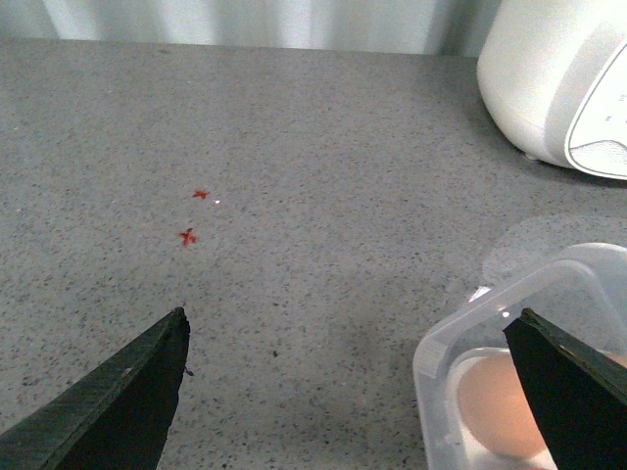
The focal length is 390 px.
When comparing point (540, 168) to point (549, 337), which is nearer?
point (549, 337)

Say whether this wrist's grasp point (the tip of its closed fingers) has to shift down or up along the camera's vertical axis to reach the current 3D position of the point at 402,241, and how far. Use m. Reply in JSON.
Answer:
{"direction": "up", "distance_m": 0.021}

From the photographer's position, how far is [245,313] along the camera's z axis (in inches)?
9.61

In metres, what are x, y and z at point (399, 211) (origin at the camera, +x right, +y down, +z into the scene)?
(0.069, -0.024, 0.315)

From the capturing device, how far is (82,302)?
0.800 ft

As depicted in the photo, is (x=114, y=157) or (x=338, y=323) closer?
(x=338, y=323)

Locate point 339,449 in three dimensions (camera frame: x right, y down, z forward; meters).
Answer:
(0.013, 0.105, 0.194)

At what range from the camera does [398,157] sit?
1.196 ft

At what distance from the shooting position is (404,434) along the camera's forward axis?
200mm

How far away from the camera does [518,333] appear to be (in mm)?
97

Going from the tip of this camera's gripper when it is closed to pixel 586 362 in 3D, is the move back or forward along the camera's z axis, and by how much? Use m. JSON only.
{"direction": "back", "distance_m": 0.025}

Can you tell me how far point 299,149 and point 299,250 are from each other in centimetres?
12.5

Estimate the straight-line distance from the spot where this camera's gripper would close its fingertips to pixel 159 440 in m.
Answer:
0.05

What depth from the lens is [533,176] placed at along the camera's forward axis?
355 mm

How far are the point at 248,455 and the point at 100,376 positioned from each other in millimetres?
143

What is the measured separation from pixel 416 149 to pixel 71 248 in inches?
11.93

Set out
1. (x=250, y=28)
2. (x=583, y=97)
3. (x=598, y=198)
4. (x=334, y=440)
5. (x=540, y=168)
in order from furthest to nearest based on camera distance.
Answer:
(x=250, y=28), (x=540, y=168), (x=598, y=198), (x=583, y=97), (x=334, y=440)

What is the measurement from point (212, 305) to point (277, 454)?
0.10m

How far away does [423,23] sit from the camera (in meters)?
0.50

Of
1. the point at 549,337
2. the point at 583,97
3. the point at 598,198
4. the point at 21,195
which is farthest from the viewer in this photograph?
the point at 598,198

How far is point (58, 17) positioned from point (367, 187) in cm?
46.3

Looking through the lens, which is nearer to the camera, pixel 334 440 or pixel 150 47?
pixel 334 440

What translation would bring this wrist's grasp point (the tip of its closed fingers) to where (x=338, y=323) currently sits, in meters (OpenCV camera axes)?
(0.007, 0.030, 0.141)

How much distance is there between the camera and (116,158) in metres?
0.34

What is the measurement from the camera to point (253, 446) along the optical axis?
19.3 cm

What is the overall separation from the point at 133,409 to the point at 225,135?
0.33 m

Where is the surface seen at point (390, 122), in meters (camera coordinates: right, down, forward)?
(0.080, -0.123, 0.404)
